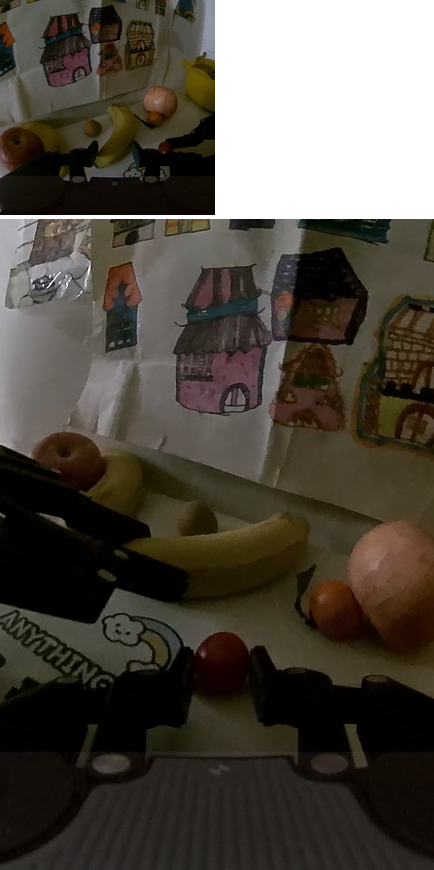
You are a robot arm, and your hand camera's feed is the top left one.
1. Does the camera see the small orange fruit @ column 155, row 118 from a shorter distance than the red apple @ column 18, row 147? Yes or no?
no
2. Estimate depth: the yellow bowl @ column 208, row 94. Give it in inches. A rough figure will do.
9 in
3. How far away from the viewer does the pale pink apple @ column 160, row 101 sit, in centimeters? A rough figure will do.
21 cm
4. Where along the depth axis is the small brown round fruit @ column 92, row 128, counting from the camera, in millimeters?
189 mm
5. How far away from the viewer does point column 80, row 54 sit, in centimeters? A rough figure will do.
18 cm
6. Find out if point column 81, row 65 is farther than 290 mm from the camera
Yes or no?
no
